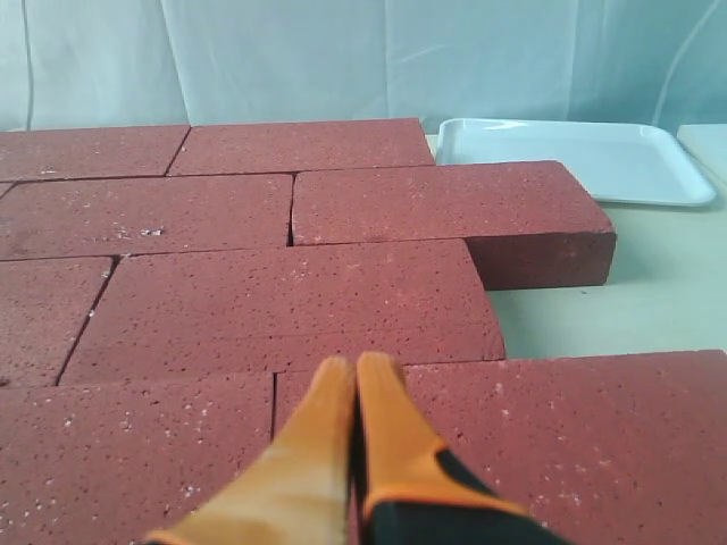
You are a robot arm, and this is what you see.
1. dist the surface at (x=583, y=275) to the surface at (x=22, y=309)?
roughly 38.7 cm
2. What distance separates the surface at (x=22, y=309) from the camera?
roughly 34.5 cm
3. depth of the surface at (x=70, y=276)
roughly 37.1 cm
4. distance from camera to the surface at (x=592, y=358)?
roughly 30.2 cm
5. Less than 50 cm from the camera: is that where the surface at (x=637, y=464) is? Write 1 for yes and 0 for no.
1
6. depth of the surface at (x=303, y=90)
roughly 68.1 cm
